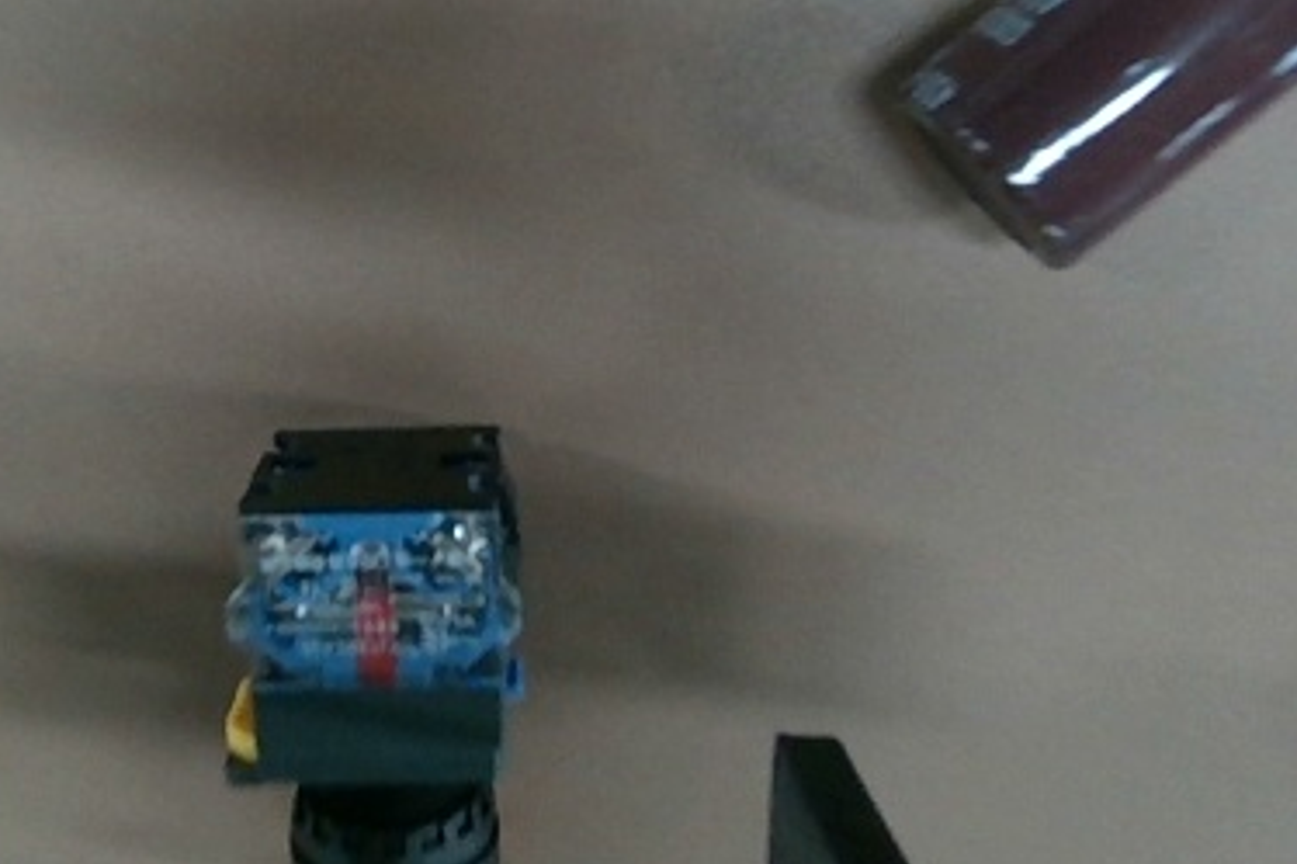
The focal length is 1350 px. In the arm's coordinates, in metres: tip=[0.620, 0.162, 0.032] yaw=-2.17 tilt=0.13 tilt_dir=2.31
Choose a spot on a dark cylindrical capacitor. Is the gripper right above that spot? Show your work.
Dark cylindrical capacitor: pixel (1163, 32)
Spot straight below the gripper: (393, 729)
Error right in the image ≈ 0.088 m
Error up in the image ≈ 0.087 m
Image right, in the arm's axes = (cos(yaw), sin(yaw)) = (cos(-2.17), sin(-2.17)) = (-0.564, -0.826)
Image up, in the arm's axes = (-sin(yaw), cos(yaw)) = (0.826, -0.564)
Move = error right × image right + error up × image up = 0.088 × (-0.564, -0.826) + 0.087 × (0.826, -0.564) = (0.022, -0.122) m
Target = tip + move = (0.620, 0.162) + (0.022, -0.122) = (0.642, 0.040) m
Length of the move = √(0.022² + (-0.122)²) = 0.124 m
Lined up (within 0.02 m)? 0.124 ≥ 0.02, so no
